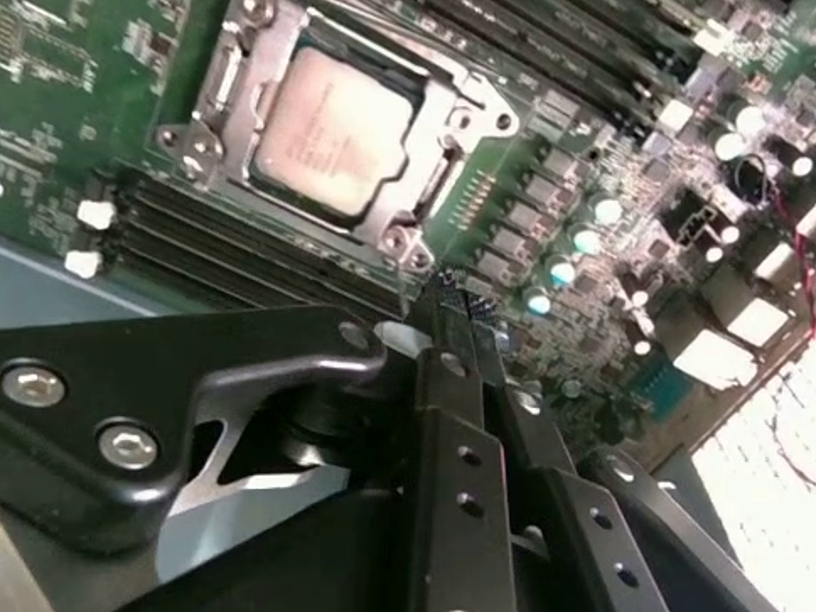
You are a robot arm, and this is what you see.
(1) Hey, how wide's the cpu in centimetres?
Solution: 4.4
